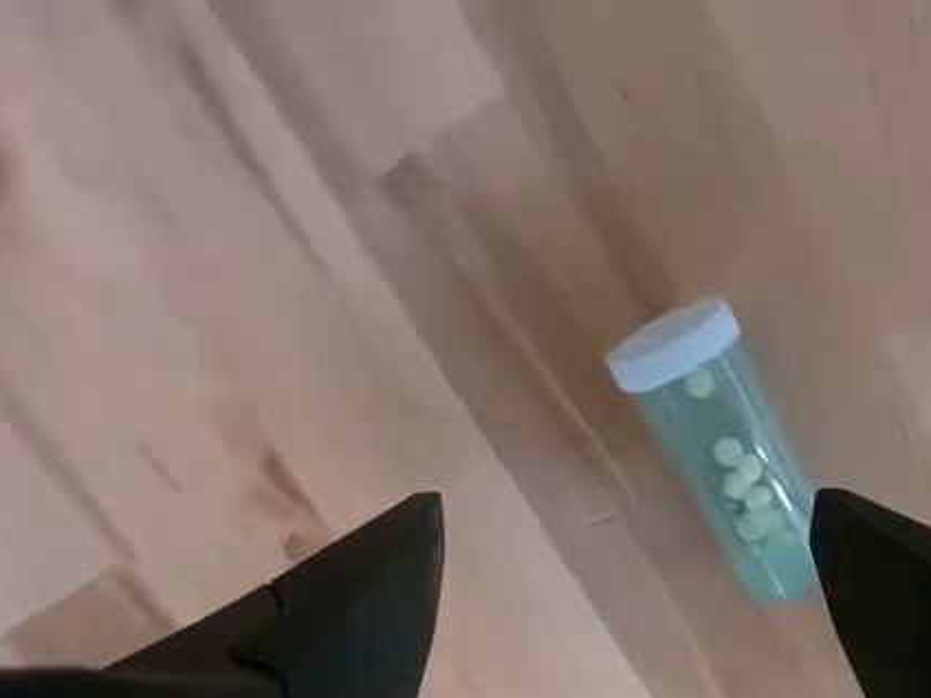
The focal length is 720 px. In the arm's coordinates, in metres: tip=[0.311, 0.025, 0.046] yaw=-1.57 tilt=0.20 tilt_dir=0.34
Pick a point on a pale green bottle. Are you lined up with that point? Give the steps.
Pale green bottle: pixel (729, 459)
Spot straight below the gripper: (633, 436)
Offset right in the picture: about 0.021 m
Offset up in the picture: about -0.004 m
Picture right, in the arm's axes = (cos(yaw), sin(yaw)) = (cos(-1.57), sin(-1.57)) = (0.001, -1.000)
Picture up, in the arm's axes = (-sin(yaw), cos(yaw)) = (1.000, 0.001)
Move = offset right * picture right + offset up * picture up = 0.021 * (0.001, -1.000) + (-0.004) * (1.000, 0.001) = (-0.004, -0.021) m
New position = tip + move = (0.311, 0.025) + (-0.004, -0.021) = (0.307, 0.004) m
Length of the move = sqrt((-0.004)^2 + (-0.021)^2) = 0.021 m
Lined up (within 0.02 m)? 0.021 >= 0.02, so no
